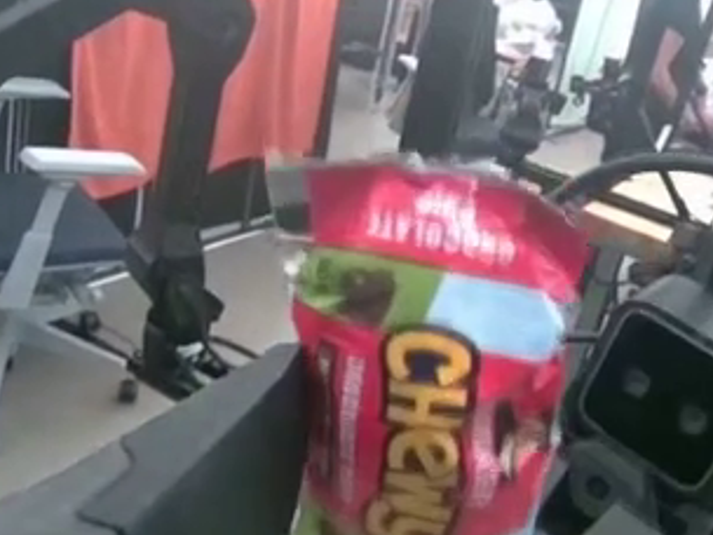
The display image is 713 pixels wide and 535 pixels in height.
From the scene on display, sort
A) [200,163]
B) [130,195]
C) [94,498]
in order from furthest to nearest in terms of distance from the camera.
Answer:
[130,195], [200,163], [94,498]

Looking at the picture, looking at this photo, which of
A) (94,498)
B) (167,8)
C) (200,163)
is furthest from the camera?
(200,163)

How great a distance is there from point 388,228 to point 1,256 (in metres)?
1.91

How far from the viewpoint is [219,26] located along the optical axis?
0.69m

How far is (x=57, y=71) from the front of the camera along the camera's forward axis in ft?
7.75

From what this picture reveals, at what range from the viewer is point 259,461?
0.09 meters

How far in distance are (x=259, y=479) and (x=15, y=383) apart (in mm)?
2304

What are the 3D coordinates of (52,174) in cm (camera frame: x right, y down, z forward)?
(-66.1, -20.4, 175.9)

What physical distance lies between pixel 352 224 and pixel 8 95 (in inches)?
93.99

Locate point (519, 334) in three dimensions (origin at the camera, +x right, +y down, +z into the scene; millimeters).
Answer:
(21, 8, 95)

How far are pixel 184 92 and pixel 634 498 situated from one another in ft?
1.96

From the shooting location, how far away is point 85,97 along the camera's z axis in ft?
8.11

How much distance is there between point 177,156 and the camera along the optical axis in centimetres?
73.4

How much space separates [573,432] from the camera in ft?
0.74

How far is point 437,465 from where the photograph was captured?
0.327ft

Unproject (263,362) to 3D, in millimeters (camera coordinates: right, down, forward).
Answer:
(-12, 12, 100)

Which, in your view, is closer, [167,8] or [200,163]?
[167,8]

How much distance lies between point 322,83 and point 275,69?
35.9cm

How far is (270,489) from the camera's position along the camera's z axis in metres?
0.09

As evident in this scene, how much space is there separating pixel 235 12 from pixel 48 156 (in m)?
1.22

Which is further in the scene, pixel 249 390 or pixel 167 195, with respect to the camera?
pixel 167 195

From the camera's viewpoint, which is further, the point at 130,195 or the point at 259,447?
the point at 130,195

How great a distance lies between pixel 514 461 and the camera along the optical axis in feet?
0.33
